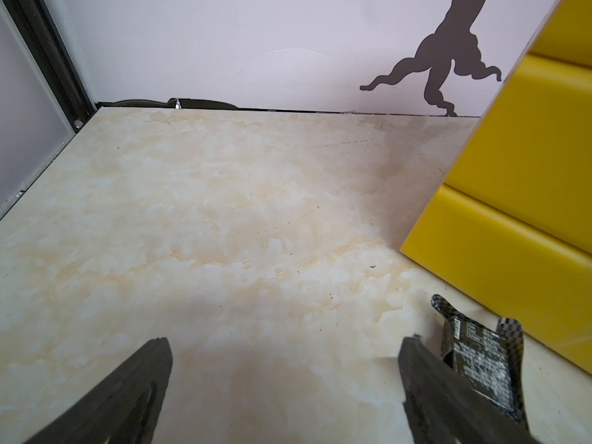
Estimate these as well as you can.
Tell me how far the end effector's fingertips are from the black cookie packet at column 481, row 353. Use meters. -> 0.149
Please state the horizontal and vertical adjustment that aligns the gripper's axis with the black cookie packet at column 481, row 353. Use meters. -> right 0.130; down 0.060
